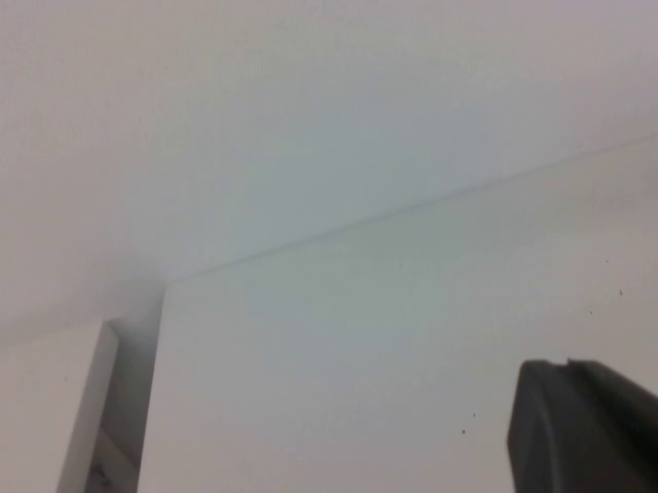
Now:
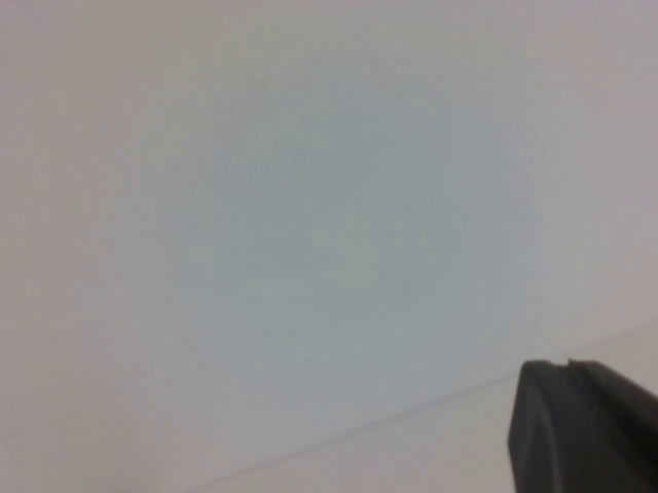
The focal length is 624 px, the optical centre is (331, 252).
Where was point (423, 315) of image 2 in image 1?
[440, 97]
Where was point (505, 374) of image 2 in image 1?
[522, 157]
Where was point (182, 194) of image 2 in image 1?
out of view
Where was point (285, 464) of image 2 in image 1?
[296, 250]
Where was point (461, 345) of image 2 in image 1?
[479, 128]
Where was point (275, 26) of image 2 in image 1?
out of view
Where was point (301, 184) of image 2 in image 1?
out of view
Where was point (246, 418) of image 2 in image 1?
[255, 208]
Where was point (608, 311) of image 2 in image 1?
[641, 86]
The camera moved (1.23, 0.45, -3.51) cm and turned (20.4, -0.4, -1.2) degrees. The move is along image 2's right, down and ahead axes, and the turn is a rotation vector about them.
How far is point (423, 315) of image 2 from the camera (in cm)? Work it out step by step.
Match in image 1: (440, 97)
Lens distortion: small
Corrected for the turn = (440, 97) rotated by (-20.4, 0.4, 1.2) degrees = (443, 325)
Parallax in x = 443 - 423 = 20 px
Pixels from centre = 443 - 331 = 112 px
Depth = (focal length * move right - pixels from centre * move ahead) / parallax = (624 * 1.23 - 112 * (-3.51)) / 20 = (767.52 - (-393.12)) / 20 = 1160.64 / 20 = 58.0 cm
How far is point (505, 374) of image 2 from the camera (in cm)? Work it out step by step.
Match in image 1: (522, 157)
Lens distortion: small
Corrected for the turn = (522, 157) rotated by (-20.4, 0.4, 1.2) degrees = (529, 386)
Parallax in x = 529 - 505 = 24 px
Pixels from centre = 529 - 331 = 198 px
Depth = (focal length * move right - pixels from centre * move ahead) / parallax = (624 * 1.23 - 198 * (-3.51)) / 24 = (767.52 - (-694.98)) / 24 = 1462.5 / 24 = 60.9 cm
